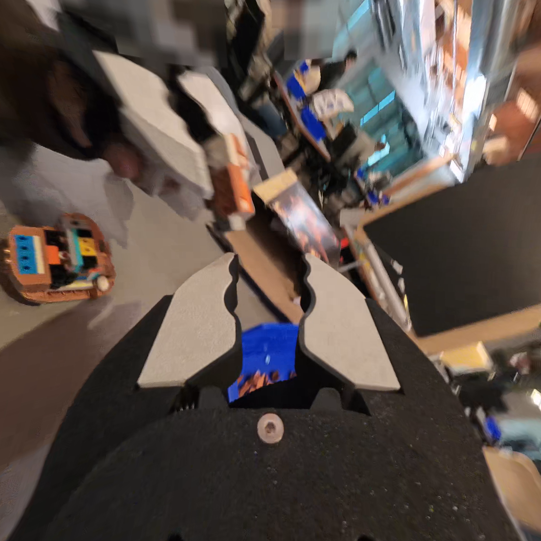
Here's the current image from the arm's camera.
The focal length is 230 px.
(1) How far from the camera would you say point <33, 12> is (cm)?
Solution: 17.2cm
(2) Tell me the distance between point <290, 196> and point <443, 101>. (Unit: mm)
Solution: 6620mm
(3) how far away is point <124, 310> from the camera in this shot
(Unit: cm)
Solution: 23.6cm
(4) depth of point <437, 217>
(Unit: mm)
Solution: 507mm
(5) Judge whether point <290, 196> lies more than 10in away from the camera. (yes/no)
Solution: yes
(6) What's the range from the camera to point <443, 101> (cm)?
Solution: 485.1cm
